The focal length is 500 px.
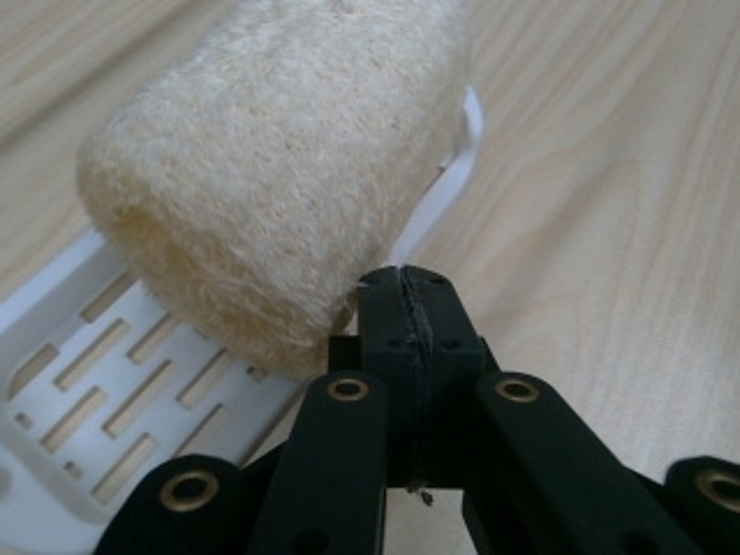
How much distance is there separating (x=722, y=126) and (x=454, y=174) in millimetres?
103

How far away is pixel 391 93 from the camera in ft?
0.329

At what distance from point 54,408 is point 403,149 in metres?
0.104

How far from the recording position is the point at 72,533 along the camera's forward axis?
0.098 meters

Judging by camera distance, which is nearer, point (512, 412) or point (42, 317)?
point (512, 412)

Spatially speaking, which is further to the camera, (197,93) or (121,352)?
(121,352)

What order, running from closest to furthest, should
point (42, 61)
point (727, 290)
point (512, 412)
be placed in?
point (512, 412), point (727, 290), point (42, 61)

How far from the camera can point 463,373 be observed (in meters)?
0.076

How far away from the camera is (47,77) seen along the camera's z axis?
0.562ft

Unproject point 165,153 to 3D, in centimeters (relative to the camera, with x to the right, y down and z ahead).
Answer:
(-3.4, -2.0, 8.1)

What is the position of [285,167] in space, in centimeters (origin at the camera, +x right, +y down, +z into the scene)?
(-1.5, -2.0, 9.0)

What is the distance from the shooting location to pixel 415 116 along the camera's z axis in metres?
0.104

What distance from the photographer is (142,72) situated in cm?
17.5

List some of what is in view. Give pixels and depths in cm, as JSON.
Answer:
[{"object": "loofah roll", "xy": [285, 163], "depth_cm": 9.0}, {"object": "white slotted soap tray", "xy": [84, 382], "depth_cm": 12.4}]

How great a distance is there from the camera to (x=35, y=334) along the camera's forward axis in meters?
0.122

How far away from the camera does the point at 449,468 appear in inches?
3.11

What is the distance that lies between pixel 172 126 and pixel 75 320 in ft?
0.241

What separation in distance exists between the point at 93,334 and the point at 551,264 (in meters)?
0.130
